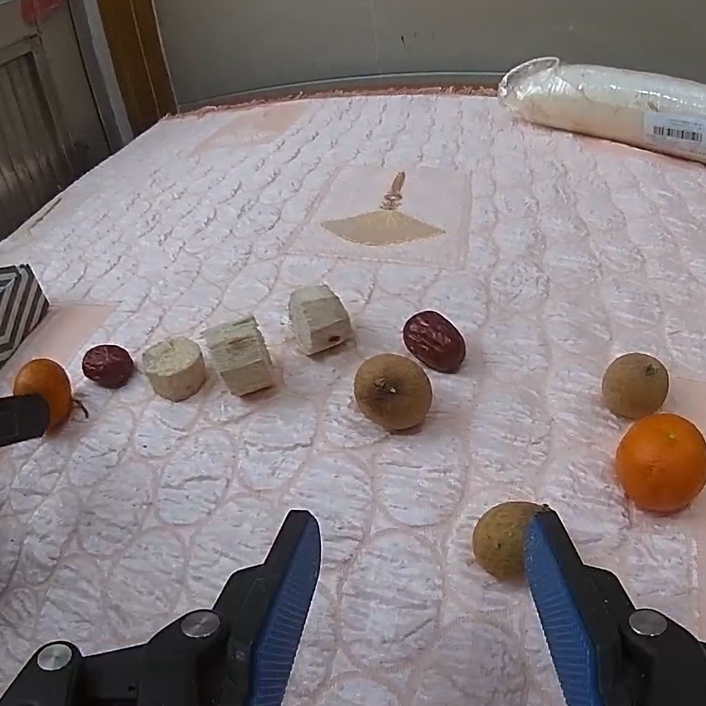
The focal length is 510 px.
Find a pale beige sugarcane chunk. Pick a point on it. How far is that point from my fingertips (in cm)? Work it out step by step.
Where the fingertips would meet: pixel (417, 535), depth ≈ 12.9 cm
Pale beige sugarcane chunk: pixel (236, 347), depth ≈ 18.9 cm
Ahead = object depth − fingertip depth = 18.9 − 12.9 = 6.0 cm
Right of the fingertips ≈ -6.9 cm
Down from the fingertips ≈ -5.5 cm
Total distance = √(ahead² + right² + down²) = √(6.0² + (-6.9)² + (-5.5)²) = 10.7 cm
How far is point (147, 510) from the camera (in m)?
0.17
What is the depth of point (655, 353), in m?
0.20
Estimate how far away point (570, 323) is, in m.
0.22
